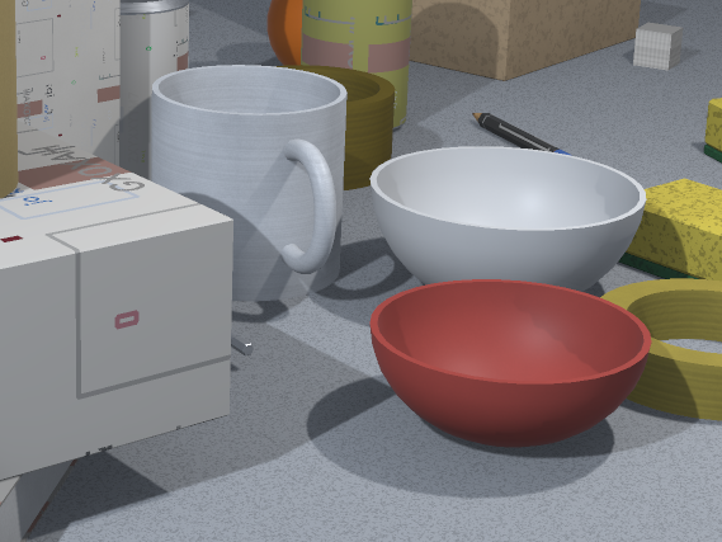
[request] Which is further off, the mug at pixel (259, 168) or the cube at pixel (657, 46)?
[reply] cube
[request] Point (446, 302) is how far from the camera? I need it in centimeters. Digits only.
[reply] 82.8
[request] What's the distance to point (23, 258) from the camera position? I need it in centimeters. Digits only.
[reply] 64.8
[request] depth from camera for point (589, 179)
I need it in centimeters. Digits only.
[reply] 96.5
[request] Which one is closer to the lens, point (503, 515) or point (702, 284), in this image?
[reply] point (503, 515)
[request] Can you estimate how far point (23, 258) is from the mug at pixel (259, 168)? I need it in centimeters. Digits only.
[reply] 25.5
[request] What's the camera depth reading for point (267, 71)? I need it in centimeters. Digits only.
[reply] 96.5
